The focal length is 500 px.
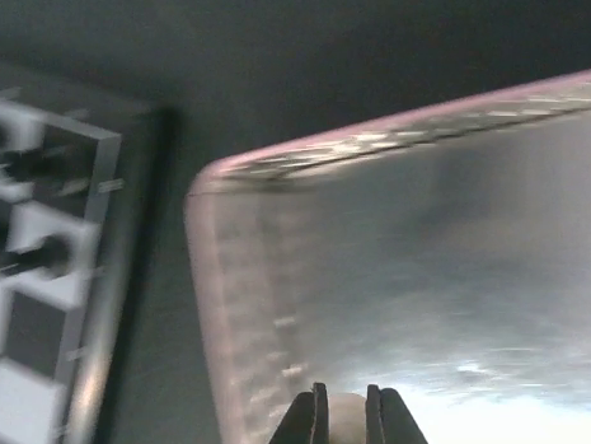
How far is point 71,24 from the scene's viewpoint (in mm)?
196

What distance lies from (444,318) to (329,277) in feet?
0.127

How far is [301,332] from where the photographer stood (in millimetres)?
166

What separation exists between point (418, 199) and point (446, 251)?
1.8 cm

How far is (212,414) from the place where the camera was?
0.599 feet

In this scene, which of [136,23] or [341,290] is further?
[136,23]

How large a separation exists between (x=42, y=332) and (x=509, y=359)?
0.539 ft

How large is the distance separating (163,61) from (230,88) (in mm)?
29

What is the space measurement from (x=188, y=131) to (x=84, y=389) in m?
0.102

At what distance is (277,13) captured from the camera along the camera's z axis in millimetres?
167

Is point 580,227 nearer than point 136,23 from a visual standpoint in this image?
Yes

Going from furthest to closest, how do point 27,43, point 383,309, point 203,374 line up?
point 27,43 > point 203,374 > point 383,309

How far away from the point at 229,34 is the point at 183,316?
10.0 centimetres

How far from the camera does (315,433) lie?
7.3 centimetres

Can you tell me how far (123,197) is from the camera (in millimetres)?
176

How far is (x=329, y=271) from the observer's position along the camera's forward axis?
162 mm

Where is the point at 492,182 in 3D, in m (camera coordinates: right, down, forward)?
(0.058, -0.012, 0.143)

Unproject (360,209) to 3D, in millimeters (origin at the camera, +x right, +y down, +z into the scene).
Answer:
(21, -4, 158)

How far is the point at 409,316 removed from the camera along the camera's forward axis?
154mm

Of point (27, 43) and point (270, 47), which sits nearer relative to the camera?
point (270, 47)

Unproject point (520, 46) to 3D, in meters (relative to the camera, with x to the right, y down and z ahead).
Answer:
(0.065, -0.051, 0.141)

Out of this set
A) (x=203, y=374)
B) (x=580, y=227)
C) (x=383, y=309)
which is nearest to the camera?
(x=580, y=227)

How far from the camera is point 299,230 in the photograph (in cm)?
16.5
